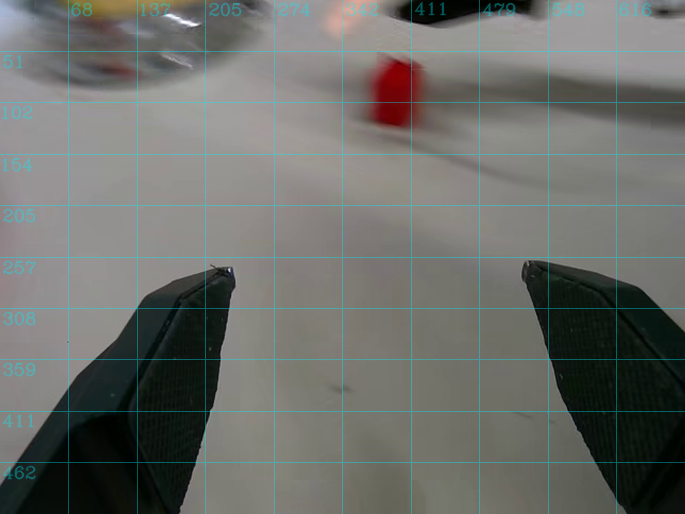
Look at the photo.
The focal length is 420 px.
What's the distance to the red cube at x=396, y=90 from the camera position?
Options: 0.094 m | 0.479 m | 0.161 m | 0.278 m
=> 0.278 m
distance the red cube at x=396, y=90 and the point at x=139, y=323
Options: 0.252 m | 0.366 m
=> 0.252 m
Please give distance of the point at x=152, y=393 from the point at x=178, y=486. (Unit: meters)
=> 0.019 m
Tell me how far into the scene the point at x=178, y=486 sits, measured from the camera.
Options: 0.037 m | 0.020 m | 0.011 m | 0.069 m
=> 0.069 m
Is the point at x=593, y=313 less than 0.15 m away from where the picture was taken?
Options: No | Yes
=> Yes
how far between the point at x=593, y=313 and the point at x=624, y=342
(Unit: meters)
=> 0.009 m
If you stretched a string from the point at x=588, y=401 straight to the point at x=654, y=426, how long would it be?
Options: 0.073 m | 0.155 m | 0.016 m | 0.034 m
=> 0.016 m
